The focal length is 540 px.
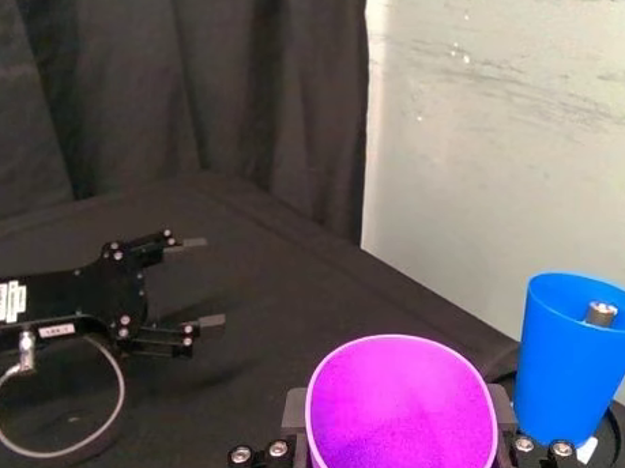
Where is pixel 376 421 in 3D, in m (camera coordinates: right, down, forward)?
(0.020, 0.059, 0.169)

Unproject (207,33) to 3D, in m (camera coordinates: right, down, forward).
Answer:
(-0.153, -0.295, 0.799)

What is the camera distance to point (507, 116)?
2.497 ft

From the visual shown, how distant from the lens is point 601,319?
0.279m

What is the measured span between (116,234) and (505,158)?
560 millimetres

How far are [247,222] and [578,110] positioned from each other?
46.2cm

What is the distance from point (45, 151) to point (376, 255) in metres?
0.634

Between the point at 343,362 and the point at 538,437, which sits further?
the point at 538,437

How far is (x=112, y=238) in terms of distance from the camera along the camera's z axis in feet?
2.312

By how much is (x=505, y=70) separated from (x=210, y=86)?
44.3 centimetres

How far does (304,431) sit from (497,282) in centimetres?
79.6

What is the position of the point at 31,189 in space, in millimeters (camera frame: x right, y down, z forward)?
(-386, -61, 770)

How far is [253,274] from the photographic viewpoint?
62.7cm

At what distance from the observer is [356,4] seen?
0.850 metres

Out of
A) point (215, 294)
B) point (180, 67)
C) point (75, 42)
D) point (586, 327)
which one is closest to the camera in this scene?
point (586, 327)

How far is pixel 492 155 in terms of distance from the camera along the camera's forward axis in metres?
0.805

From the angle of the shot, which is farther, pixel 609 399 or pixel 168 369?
pixel 168 369

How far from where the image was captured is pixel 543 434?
278mm

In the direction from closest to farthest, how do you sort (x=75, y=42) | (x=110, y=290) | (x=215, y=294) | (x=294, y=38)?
(x=110, y=290) < (x=215, y=294) < (x=75, y=42) < (x=294, y=38)

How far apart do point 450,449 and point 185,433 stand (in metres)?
0.315

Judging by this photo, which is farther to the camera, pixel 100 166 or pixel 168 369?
pixel 100 166

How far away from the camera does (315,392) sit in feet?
0.517

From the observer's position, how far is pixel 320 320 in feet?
1.795
